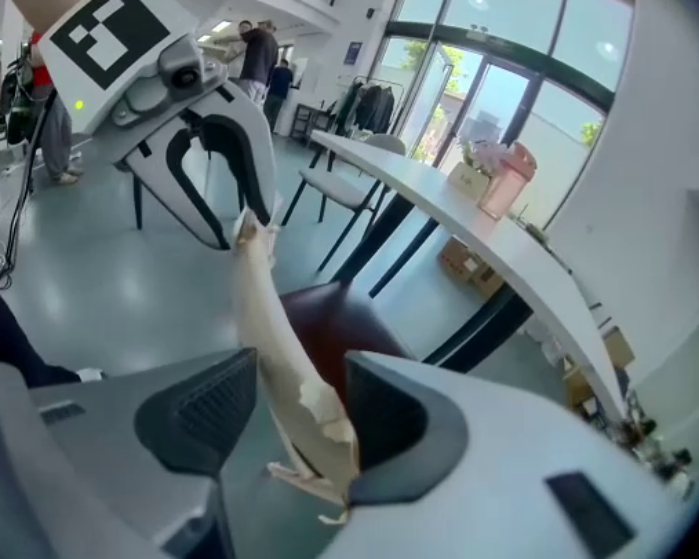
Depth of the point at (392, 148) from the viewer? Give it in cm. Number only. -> 115.6
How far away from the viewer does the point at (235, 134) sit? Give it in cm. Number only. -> 12.0
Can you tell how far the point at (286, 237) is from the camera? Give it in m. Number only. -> 1.347
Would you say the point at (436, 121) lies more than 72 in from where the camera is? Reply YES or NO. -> YES
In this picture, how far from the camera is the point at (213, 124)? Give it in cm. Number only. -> 11.1
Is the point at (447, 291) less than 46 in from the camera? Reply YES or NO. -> NO
